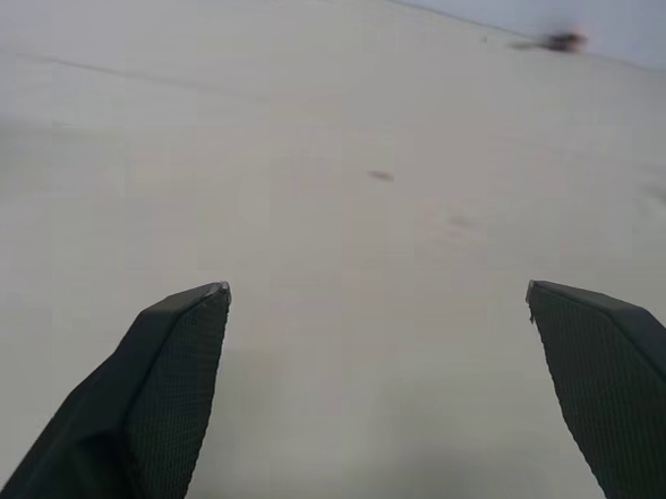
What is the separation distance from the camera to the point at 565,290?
9.0 cm

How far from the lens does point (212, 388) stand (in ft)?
0.297

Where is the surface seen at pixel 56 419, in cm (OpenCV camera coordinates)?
(-3.7, 2.3, 6.0)

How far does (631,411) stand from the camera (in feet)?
0.221

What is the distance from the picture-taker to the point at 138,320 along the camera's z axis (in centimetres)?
7.3

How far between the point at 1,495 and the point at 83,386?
0.048 ft

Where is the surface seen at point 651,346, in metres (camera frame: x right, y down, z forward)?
(0.048, 0.015, 0.066)

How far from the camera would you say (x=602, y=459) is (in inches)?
2.90

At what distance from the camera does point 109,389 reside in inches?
2.42

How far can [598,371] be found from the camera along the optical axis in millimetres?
75

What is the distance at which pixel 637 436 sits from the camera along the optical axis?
2.60 inches

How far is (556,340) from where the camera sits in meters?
0.090

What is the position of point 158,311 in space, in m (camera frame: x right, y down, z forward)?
(-0.029, 0.011, 0.075)
